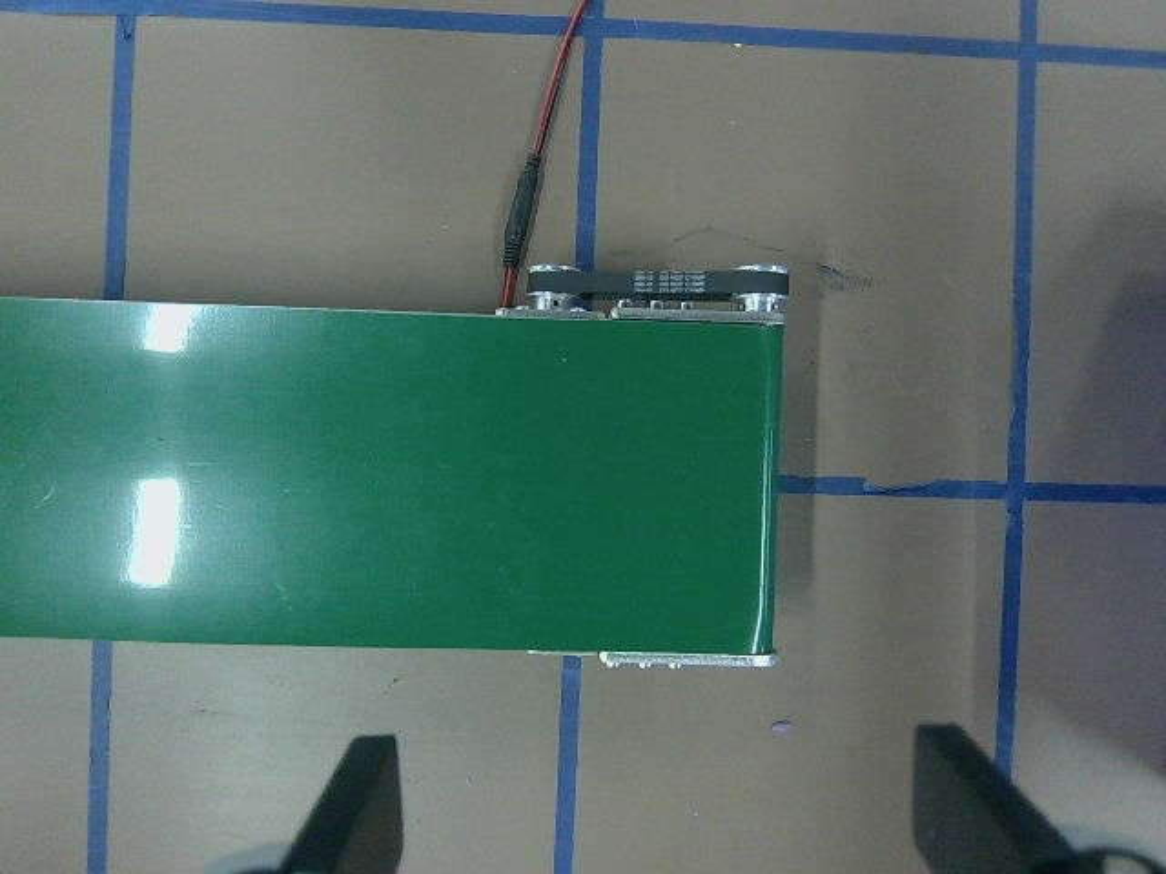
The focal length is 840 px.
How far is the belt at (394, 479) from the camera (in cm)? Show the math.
Physical size ≈ 14.9 cm
Opposite edges: (394, 312), (394, 647)
Size in pixels = 647 − 312 = 335 px
Depth = focal length × physical size ÷ size in pixels = 840 × 14.9 ÷ 335 = 37.4 cm
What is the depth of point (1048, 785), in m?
0.462
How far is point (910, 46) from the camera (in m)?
0.454
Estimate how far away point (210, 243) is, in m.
0.436
